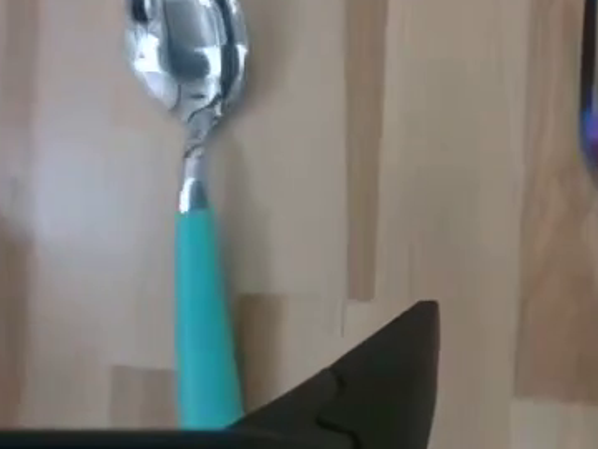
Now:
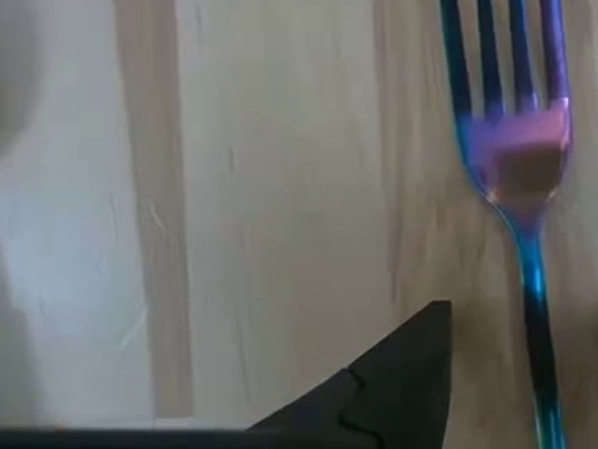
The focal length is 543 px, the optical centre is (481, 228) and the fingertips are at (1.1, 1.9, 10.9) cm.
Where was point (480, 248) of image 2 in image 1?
[588, 208]
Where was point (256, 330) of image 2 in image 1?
[422, 249]
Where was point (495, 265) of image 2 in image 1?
out of view
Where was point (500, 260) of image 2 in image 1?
out of view
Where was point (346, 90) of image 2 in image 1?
[503, 82]
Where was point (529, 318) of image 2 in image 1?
out of view
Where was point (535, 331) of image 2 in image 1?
out of view
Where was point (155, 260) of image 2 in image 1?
[357, 190]
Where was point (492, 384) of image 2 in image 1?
[587, 311]
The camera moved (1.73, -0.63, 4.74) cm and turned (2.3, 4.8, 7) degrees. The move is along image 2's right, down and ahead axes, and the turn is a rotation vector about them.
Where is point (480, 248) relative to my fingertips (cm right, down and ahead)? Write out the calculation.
Same point in image 1: (588, 208)
Lens distortion: small
With the camera's turn undone = (588, 208) rotated by (-2.3, -4.8, -7) degrees = (540, 220)
Parallax in x = 540 − 480 = 60 px
Pixels from centre = 540 − 481 = 59 px
Depth = (focal length × move right − pixels from centre × move ahead) / parallax = (543 × 1.73 − 59 × 4.74) / 60 = (939.39 − 279.66) / 60 = 659.73 / 60 = 11.0 cm
Right of the camera = (x − centre x) × depth / focal length = (480 − 481) × 11.0 / 543 = 0.0 cm
Down from the camera = (y − centre y) × depth / focal length = (248 − 228) × 11.0 / 543 = 0.4 cm
Offset = (right, down, depth) − fingertips = (0.0, 0.4, 11.0) − (1.1, 1.9, 10.9) = (-1.1, -1.5, 0.1) cm
Between the fingers? maybe
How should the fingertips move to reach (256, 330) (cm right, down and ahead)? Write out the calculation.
Same point in image 1: (422, 249)
Lens distortion: small
With the camera's turn undone = (422, 249) rotated by (-2.3, -4.8, -7) degrees = (380, 281)
Parallax in x = 380 − 256 = 124 px
Pixels from centre = 380 − 481 = -101 px
Depth = (focal length × move right − pixels from centre × move ahead) / parallax = (543 × 1.73 − (-101) × 4.74) / 124 = (939.39 − (-478.74)) / 124 = 1418.13 / 124 = 11.4 cm
Right of the camera = (x − centre x) × depth / focal length = (256 − 481) × 11.4 / 543 = -4.7 cm
Down from the camera = (y − centre y) × depth / focal length = (330 − 228) × 11.4 / 543 = 2.1 cm
Offset = (right, down, depth) − fingertips = (-4.7, 2.1, 11.4) − (1.1, 1.9, 10.9) = (-5.8, 0.2, 0.5) cm
Between the fingers? no
